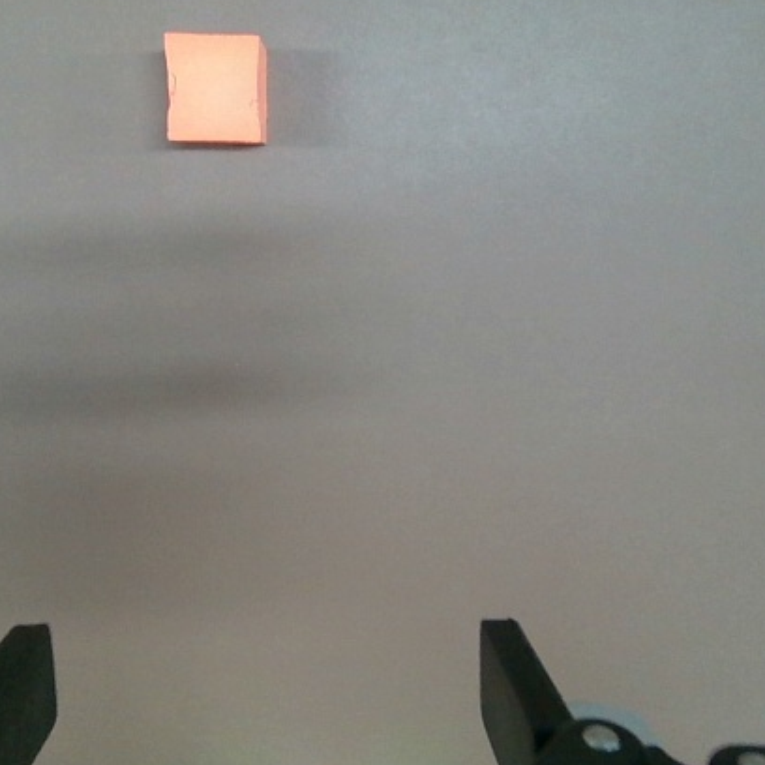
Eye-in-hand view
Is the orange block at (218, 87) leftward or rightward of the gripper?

Left.

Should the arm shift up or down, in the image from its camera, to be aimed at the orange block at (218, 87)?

Should be up.

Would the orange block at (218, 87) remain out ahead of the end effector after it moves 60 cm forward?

no

